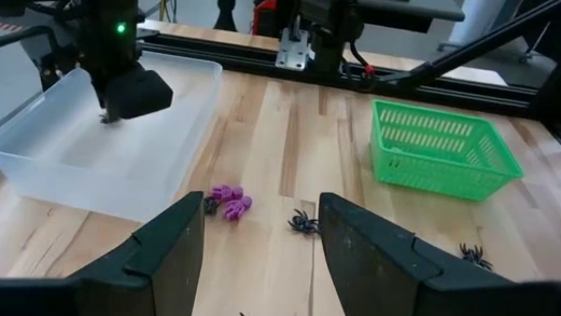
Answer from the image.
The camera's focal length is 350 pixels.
**Question:** As viewed from the wrist camera, by how much is the black spider seen at (473, 252) above or below the gripper's line? Report lengths in centimeters. Answer in a sentence.
**Answer:** Go 16.3 cm down.

**Question:** How far forward must the end effector still travel before its fingertips come level with the black spider seen at (473, 252)? Report lengths in centimeters. Tell me briefly.
**Answer:** About 19.4 cm along the axis.

**Question:** Work out how far left or right the black spider seen at (473, 252) is from the claw. Report lengths in centimeters. Tell me briefly.
**Answer:** About 23.2 cm to the right.

